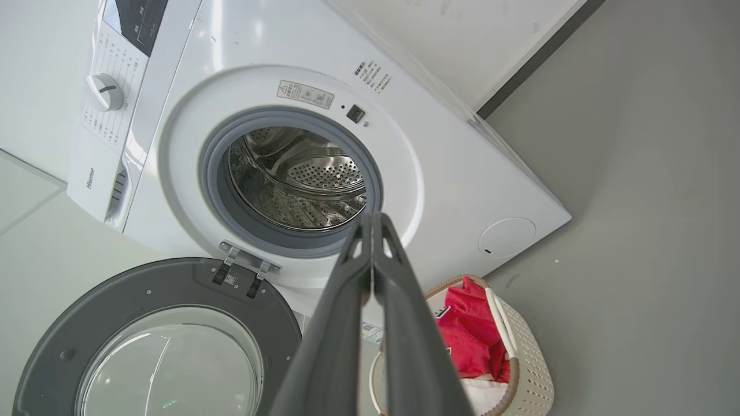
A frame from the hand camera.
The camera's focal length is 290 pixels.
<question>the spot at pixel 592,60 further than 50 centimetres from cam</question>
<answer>Yes.</answer>
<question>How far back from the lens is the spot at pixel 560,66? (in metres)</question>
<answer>0.835 metres.</answer>
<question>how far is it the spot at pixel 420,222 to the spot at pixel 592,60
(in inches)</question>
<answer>26.8 inches.</answer>
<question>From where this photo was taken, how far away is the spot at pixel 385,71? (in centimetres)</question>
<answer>38.9 centimetres.</answer>
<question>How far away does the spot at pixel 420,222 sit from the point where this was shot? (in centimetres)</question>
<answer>54.9 centimetres.</answer>
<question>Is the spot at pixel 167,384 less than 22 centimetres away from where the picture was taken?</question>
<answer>No.</answer>
